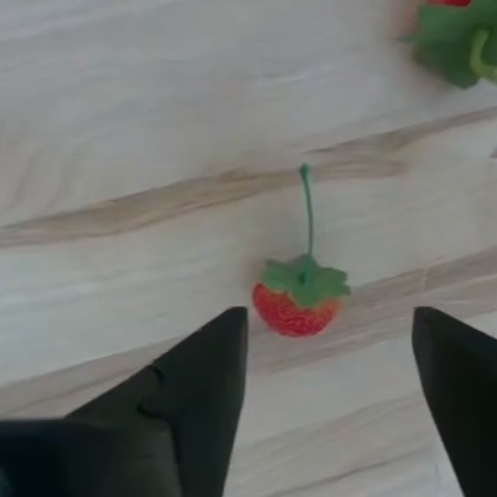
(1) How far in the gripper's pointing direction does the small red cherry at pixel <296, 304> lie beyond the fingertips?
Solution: About 22 millimetres
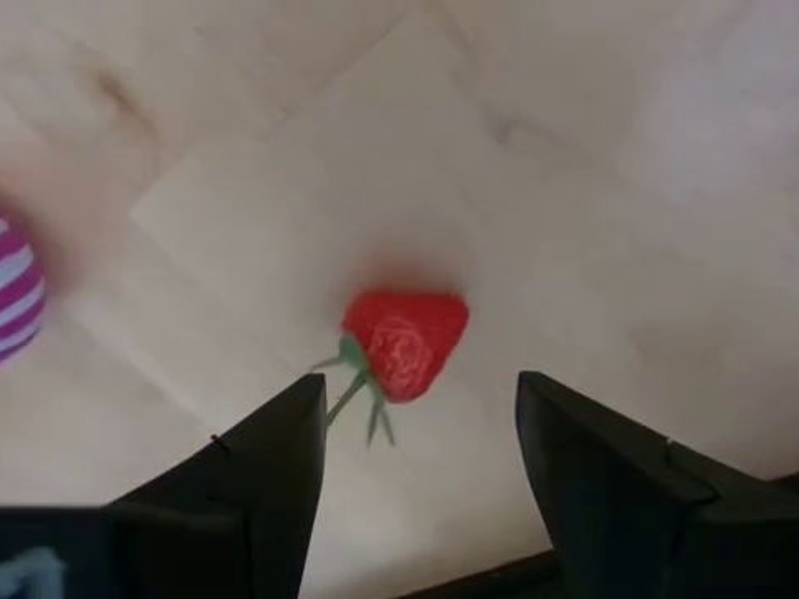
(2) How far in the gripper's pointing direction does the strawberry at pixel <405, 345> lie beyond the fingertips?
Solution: About 31 millimetres
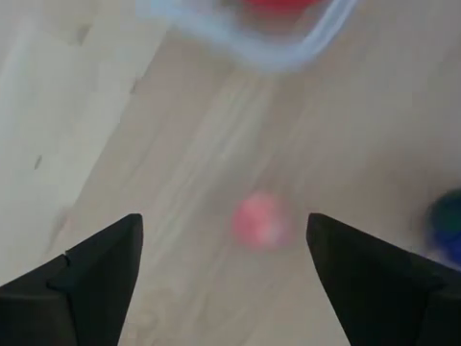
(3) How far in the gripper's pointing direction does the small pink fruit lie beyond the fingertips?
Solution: About 66 millimetres
